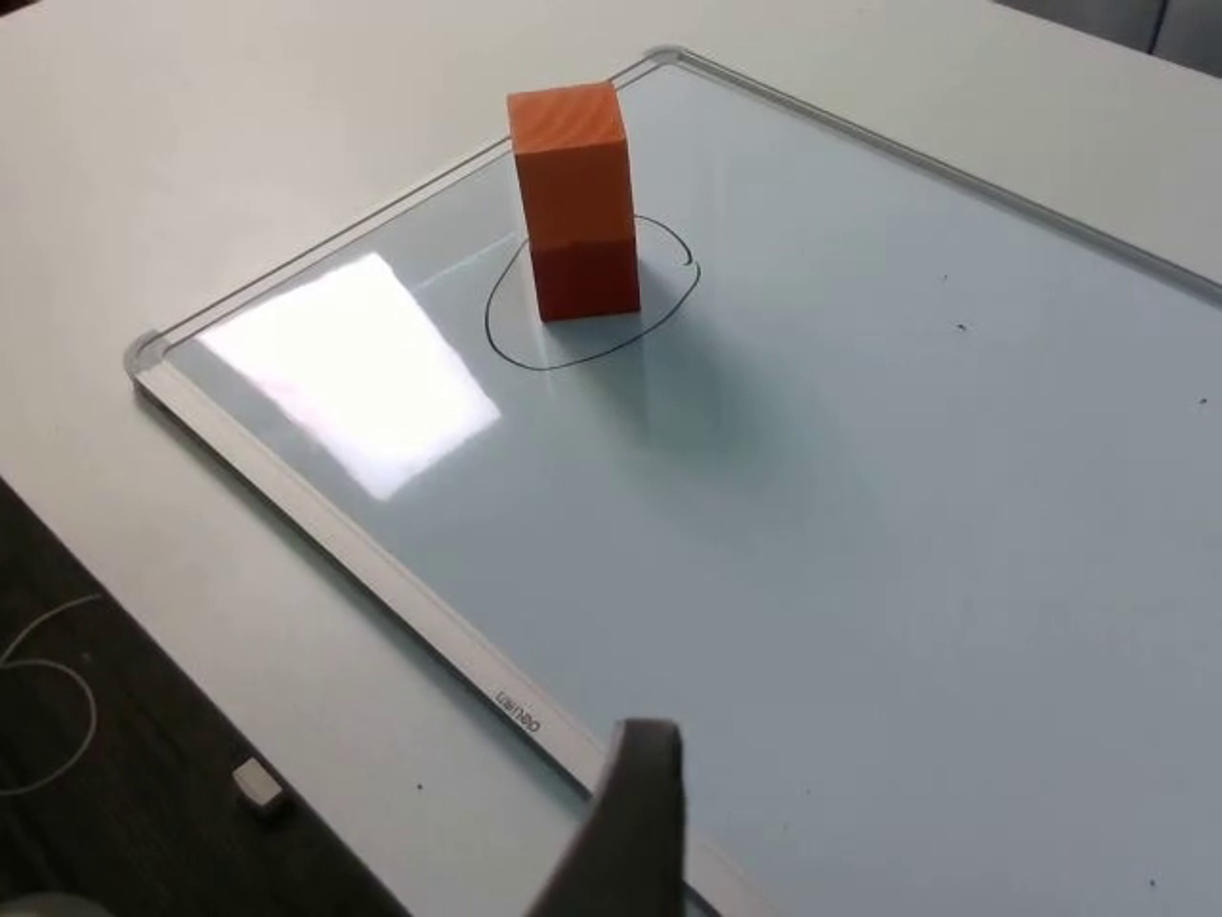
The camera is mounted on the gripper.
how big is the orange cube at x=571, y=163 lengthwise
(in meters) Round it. approx. 0.11 m
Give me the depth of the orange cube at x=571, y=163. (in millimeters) approx. 499 mm
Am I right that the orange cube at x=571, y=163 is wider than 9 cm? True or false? false
